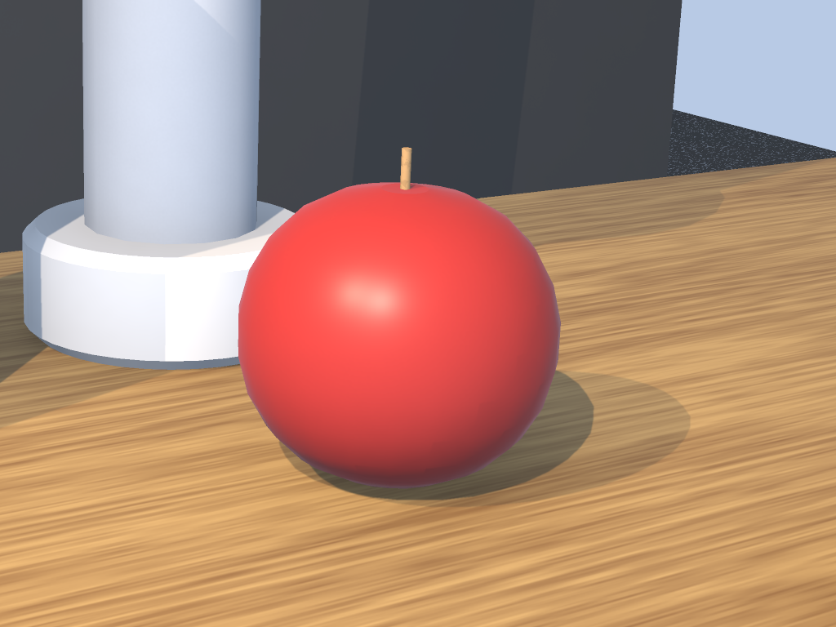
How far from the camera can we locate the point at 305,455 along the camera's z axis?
17.51 inches

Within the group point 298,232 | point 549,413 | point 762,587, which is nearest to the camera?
point 762,587

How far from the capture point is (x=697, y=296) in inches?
25.36

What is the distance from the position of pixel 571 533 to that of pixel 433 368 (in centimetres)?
5.6

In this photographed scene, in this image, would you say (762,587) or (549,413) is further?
(549,413)

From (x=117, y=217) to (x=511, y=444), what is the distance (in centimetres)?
16.4

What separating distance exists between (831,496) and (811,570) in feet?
0.16

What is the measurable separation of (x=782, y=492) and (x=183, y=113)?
8.16 inches

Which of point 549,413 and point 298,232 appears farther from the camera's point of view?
point 549,413

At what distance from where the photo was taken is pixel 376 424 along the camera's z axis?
16.73 inches

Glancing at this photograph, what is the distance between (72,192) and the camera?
0.85 m

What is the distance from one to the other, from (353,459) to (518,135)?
58.1 cm

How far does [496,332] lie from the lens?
1.399ft

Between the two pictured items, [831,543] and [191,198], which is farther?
[191,198]

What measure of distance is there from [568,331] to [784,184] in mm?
274

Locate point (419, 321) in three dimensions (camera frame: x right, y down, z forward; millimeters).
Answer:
(0, 2, 419)

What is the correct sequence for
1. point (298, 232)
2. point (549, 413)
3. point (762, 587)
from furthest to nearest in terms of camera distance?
point (549, 413) → point (298, 232) → point (762, 587)

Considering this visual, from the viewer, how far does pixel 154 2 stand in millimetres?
525

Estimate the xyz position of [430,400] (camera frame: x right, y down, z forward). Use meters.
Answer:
(0.003, 0.020, 0.422)

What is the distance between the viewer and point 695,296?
2.113 feet

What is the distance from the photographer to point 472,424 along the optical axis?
429 mm

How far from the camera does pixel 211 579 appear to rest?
404mm

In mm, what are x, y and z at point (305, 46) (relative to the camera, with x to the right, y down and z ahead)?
(-56, -134, 903)
